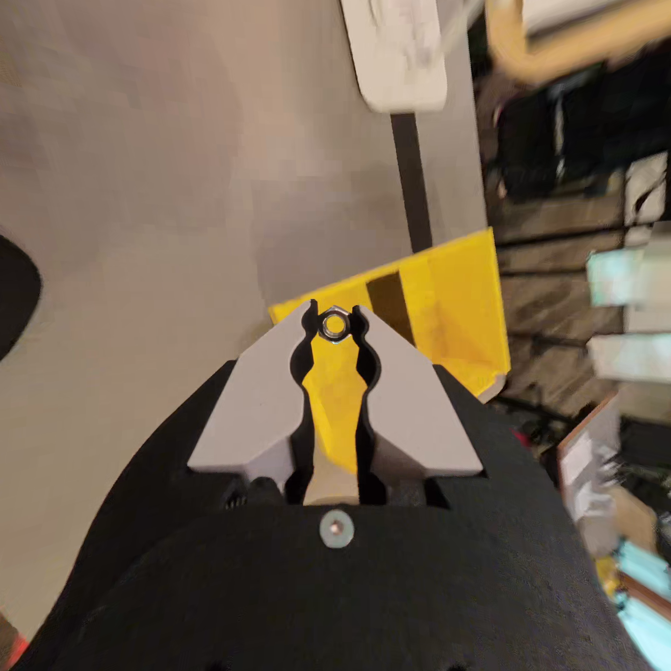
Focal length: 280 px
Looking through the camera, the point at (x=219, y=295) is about 316 mm away.
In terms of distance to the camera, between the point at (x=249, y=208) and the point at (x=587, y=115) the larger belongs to the point at (x=587, y=115).
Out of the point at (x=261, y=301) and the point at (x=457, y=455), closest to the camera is the point at (x=457, y=455).
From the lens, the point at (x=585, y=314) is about 3181 mm away.
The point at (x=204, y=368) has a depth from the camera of 317 mm.
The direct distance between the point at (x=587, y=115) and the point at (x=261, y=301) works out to 2056 mm.
